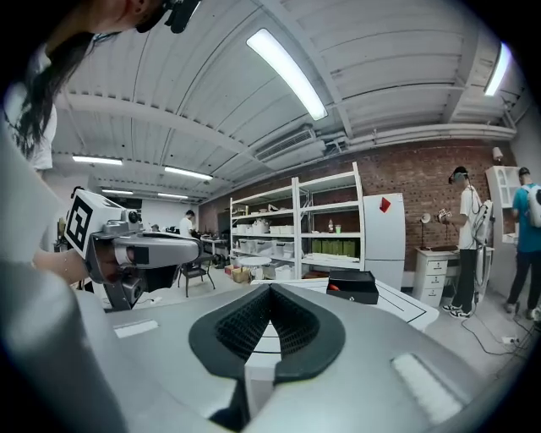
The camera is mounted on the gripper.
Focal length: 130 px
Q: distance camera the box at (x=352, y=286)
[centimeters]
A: About 57.6cm.
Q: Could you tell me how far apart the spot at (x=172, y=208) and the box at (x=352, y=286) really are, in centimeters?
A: About 703.0cm.
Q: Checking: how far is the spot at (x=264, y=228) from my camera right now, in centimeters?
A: About 283.6cm.
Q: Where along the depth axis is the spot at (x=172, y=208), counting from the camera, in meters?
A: About 5.325m.
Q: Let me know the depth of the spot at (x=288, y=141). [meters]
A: About 2.166m.
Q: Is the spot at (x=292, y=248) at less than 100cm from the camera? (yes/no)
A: No.
